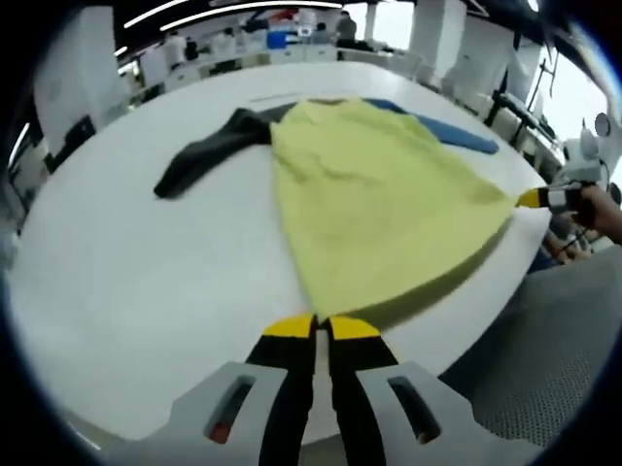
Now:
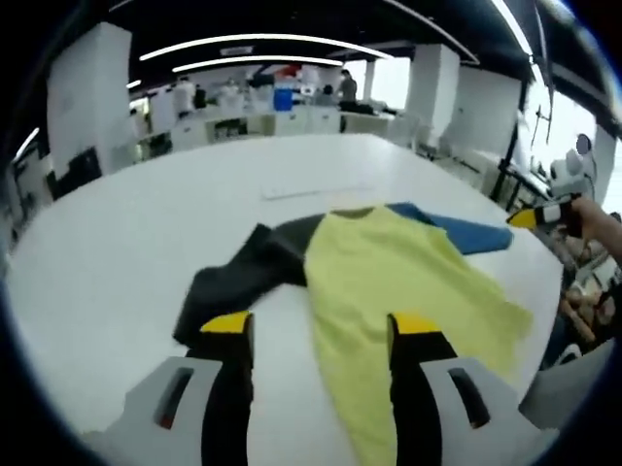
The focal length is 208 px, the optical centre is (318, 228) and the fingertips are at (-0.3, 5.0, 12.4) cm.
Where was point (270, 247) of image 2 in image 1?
[245, 120]
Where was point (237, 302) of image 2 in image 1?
[214, 154]
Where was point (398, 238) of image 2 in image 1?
[371, 119]
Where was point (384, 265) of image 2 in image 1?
[351, 132]
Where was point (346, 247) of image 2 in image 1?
[316, 120]
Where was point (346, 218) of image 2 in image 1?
[320, 104]
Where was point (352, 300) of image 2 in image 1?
[314, 149]
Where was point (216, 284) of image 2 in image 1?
[197, 147]
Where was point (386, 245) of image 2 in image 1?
[357, 122]
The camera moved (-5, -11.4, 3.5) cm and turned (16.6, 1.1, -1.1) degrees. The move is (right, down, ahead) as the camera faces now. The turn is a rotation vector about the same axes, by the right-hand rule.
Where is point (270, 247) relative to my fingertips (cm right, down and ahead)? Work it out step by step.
Same point in image 1: (245, 120)
Lens distortion: too large to triangulate
Depth by eye ≈ 28.3 cm
Right of the camera ≈ -6.7 cm
Down from the camera ≈ 2.7 cm
Offset = (right, down, depth) - fingertips = (-6.7, 2.7, 28.3) - (-0.3, 5.0, 12.4) = (-6.4, -2.3, 15.9) cm
Would closing now pinch that exact spot? no
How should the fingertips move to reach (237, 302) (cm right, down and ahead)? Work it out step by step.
Same point in image 1: (214, 154)
Lens distortion: too large to triangulate
Depth by eye ≈ 22.0 cm
Right of the camera ≈ -9.6 cm
Down from the camera ≈ 8.8 cm
Offset = (right, down, depth) - fingertips = (-9.6, 8.8, 22.0) - (-0.3, 5.0, 12.4) = (-9.3, 3.8, 9.6) cm
Would closing now pinch that exact spot? no
